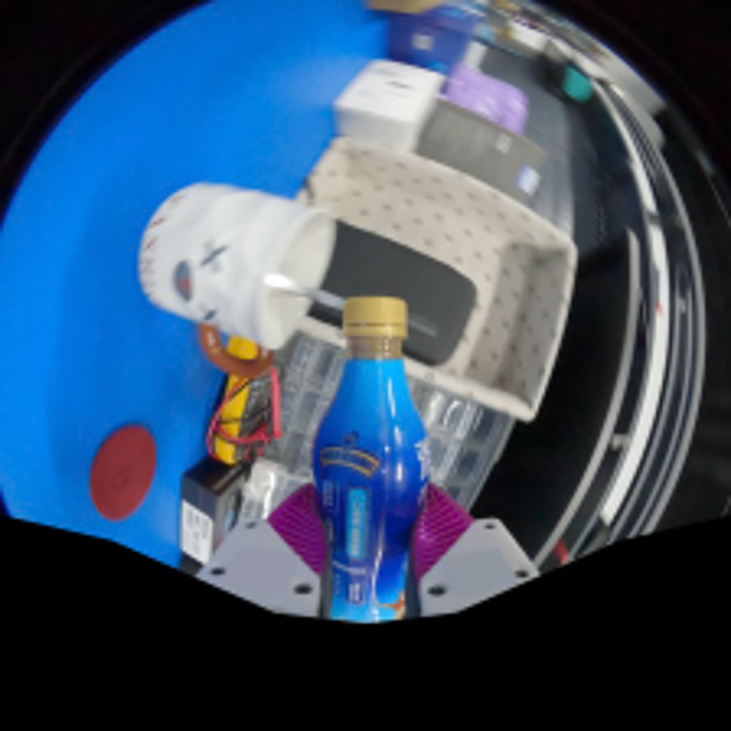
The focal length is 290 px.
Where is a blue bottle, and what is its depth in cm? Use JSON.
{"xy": [370, 491], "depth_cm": 10.1}
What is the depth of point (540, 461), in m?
0.355
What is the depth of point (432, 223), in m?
0.362
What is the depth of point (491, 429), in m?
0.384
